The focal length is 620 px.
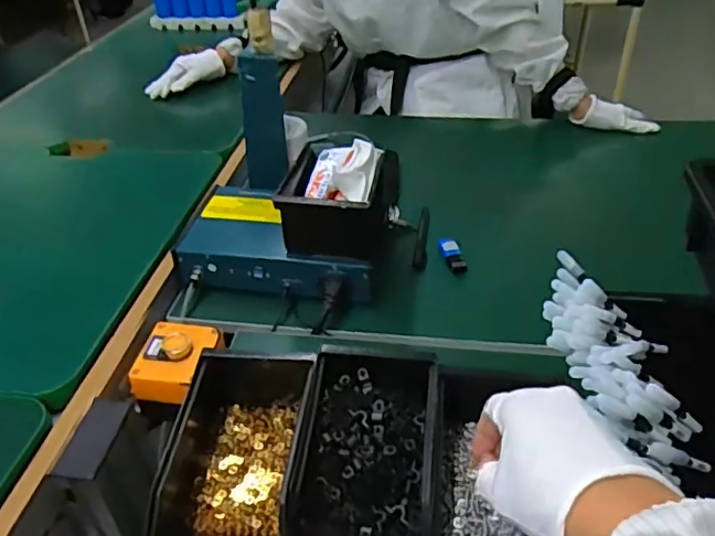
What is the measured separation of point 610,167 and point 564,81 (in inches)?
6.61

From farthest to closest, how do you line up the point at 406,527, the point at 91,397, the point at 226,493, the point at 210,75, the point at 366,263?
the point at 210,75 > the point at 366,263 > the point at 91,397 > the point at 226,493 > the point at 406,527

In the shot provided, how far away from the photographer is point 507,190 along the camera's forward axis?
1.182m

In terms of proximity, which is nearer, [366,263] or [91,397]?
[91,397]

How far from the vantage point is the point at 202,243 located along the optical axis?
72.2 cm

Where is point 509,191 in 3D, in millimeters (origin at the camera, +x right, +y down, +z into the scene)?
(287, -145, 1180)

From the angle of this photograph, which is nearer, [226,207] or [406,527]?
[406,527]

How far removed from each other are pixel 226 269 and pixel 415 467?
1.120 feet

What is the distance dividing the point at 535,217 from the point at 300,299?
607 millimetres

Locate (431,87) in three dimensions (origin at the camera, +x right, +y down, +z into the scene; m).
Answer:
(0.140, -0.339, 1.169)

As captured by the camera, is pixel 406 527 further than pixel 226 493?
No

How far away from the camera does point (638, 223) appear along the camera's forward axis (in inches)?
41.83

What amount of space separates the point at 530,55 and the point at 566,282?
65.8 cm

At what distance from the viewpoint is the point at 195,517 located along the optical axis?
0.490m

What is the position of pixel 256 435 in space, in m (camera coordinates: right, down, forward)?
(-0.090, 0.148, 0.550)

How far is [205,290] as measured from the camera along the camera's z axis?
2.352ft

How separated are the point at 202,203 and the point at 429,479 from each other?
480 mm

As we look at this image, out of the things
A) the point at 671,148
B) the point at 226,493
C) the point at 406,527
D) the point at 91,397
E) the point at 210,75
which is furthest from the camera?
the point at 210,75

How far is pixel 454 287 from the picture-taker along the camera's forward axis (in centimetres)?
73.2

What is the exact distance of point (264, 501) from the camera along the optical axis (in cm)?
50.4

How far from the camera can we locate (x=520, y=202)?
1.171 metres

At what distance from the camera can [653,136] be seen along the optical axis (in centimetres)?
103.2

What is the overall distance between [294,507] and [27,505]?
0.714 ft
